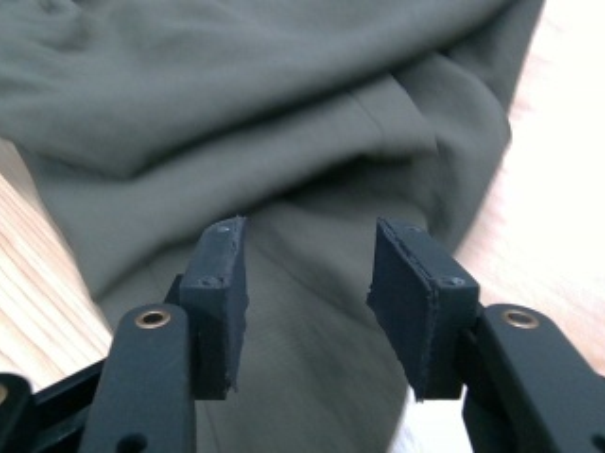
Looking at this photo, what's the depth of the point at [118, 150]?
Approximately 13.8 centimeters.

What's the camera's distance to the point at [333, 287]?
11.5 centimeters from the camera.

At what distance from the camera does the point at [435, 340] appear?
About 6.7 centimeters from the camera.

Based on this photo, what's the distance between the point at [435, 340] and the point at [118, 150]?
Roughly 12.0 centimeters in a straight line.

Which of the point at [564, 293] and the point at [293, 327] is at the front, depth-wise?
the point at [293, 327]

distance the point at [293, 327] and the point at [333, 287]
About 1.6 centimeters apart.

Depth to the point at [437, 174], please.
It's 13.6 centimeters away.

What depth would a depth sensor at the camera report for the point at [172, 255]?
It's about 12.6 centimeters away.

